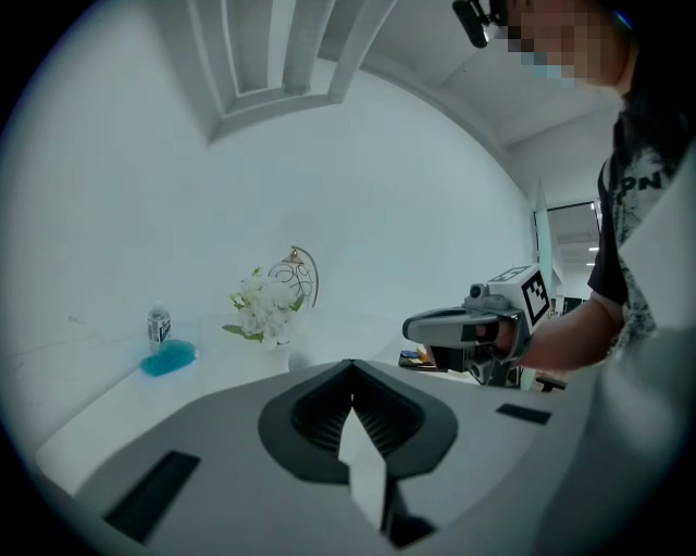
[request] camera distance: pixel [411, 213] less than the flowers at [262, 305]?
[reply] no
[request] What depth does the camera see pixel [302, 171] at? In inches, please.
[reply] 22.3 in
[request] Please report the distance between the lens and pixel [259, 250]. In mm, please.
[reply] 526 mm
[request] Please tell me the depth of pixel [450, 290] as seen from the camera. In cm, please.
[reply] 83.6 cm
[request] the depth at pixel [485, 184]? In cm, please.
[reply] 100.5 cm
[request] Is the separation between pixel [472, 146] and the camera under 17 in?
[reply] no
